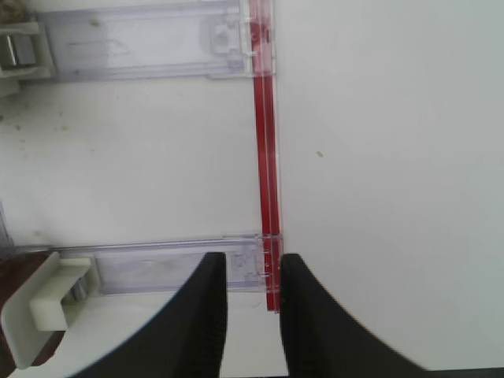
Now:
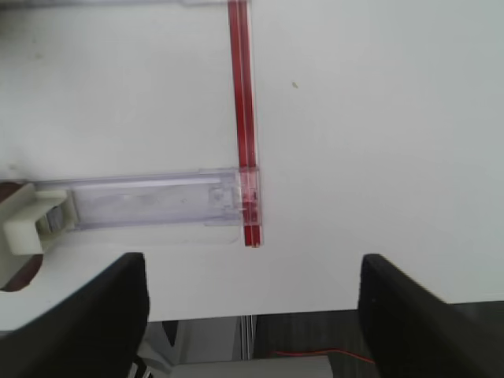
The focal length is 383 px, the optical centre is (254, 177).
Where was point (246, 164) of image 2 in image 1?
[269, 232]
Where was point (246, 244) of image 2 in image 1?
[269, 309]
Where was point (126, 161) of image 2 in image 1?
[149, 228]
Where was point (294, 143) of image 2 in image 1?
[320, 211]
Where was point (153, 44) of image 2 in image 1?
[178, 118]
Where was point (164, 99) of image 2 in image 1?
[188, 169]
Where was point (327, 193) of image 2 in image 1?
[353, 260]
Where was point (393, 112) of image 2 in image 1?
[422, 181]
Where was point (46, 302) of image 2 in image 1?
[68, 361]
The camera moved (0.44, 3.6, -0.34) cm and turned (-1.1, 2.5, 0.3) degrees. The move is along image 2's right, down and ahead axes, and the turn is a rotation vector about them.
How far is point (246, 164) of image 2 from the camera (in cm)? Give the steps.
Same point in image 1: (269, 232)
Lens distortion: small
Without the rotation = (269, 232) rotated by (1.1, -2.5, -0.3) degrees = (253, 224)
Parallax in y = 224 - 164 = 60 px
Pixels from centre = 224 - 177 = 47 px
Depth = (focal length * move down - pixels from centre * move ahead) / parallax = (383 * 3.6 - 47 * (-0.34)) / 60 = (1378.8 - (-15.98)) / 60 = 1394.78 / 60 = 23.2 cm
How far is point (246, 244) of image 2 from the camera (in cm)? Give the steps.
Same point in image 1: (269, 309)
Lens distortion: small
Without the rotation = (269, 309) rotated by (1.1, -2.5, -0.3) degrees = (253, 301)
Parallax in y = 301 - 244 = 57 px
Pixels from centre = 301 - 177 = 124 px
Depth = (focal length * move down - pixels from centre * move ahead) / parallax = (383 * 3.6 - 124 * (-0.34)) / 57 = (1378.8 - (-42.16)) / 57 = 1420.96 / 57 = 24.9 cm
